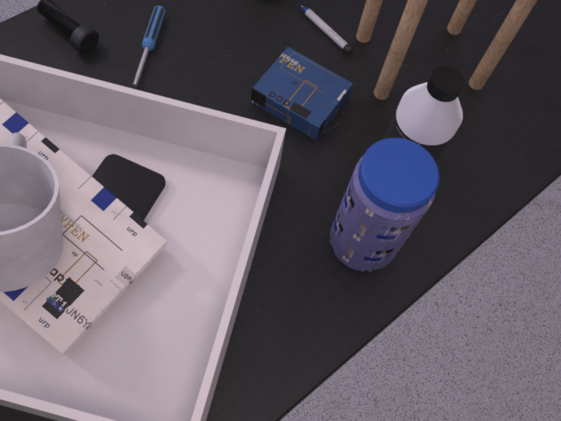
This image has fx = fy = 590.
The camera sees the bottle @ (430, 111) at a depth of 54.1 centimeters.
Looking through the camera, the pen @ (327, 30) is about 72.5 centimeters away.
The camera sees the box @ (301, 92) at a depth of 65.7 centimeters.
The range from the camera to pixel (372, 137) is 67.1 centimeters.
